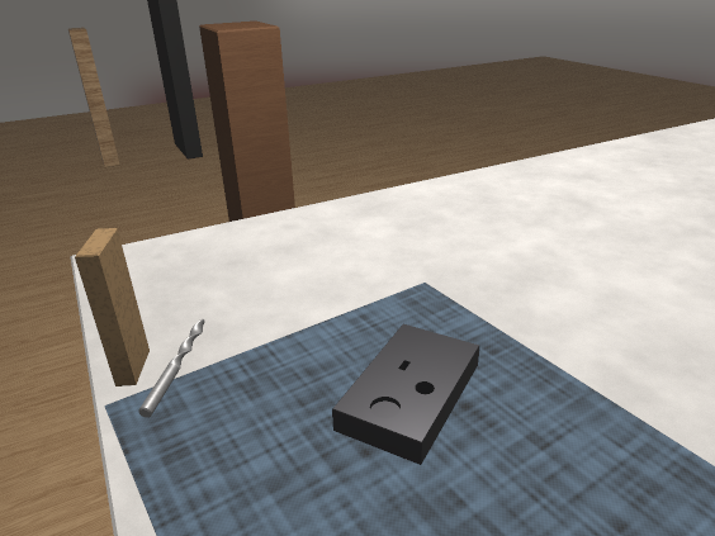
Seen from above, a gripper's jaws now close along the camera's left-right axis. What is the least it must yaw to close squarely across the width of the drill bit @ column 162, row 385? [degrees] 8°.
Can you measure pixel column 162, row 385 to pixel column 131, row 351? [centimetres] 3 cm.
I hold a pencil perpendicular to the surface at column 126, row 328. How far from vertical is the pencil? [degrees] 89°.
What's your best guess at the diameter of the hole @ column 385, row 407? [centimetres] 2 cm.
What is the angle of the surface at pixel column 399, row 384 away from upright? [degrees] 90°.
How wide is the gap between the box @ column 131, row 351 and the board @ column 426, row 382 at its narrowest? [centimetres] 14 cm.
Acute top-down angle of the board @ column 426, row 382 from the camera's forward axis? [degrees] 30°.
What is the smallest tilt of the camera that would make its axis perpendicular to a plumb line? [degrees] 29°.
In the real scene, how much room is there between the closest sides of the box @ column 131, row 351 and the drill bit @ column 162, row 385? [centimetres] 2 cm.
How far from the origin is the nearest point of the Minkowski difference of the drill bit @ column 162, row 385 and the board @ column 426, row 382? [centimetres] 11 cm.
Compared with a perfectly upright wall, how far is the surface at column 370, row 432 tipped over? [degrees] 0°.
